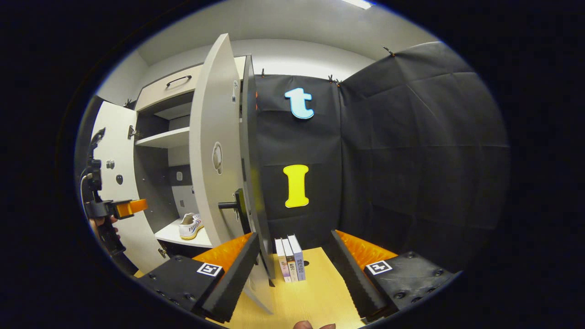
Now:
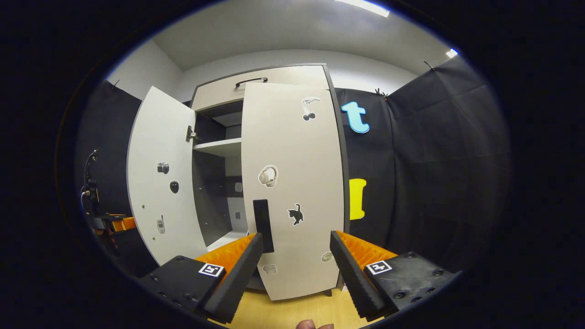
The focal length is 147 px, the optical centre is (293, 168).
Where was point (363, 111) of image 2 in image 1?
[308, 97]
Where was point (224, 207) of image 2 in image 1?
[169, 196]
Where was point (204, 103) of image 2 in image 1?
[146, 102]
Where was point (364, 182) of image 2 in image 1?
[305, 168]
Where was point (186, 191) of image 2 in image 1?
[130, 182]
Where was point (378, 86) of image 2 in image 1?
[332, 72]
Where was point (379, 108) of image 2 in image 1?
[329, 94]
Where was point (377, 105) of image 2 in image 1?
[328, 91]
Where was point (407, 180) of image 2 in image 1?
[355, 167]
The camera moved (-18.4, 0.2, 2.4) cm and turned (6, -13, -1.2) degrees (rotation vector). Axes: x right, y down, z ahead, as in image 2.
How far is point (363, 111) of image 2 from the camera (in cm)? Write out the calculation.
In image 1: (308, 97)
Lens distortion: too large to triangulate
Depth by eye ≈ 98.1 cm
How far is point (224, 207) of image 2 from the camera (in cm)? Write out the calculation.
In image 1: (169, 196)
Lens distortion: too large to triangulate
Depth by eye ≈ 64.6 cm
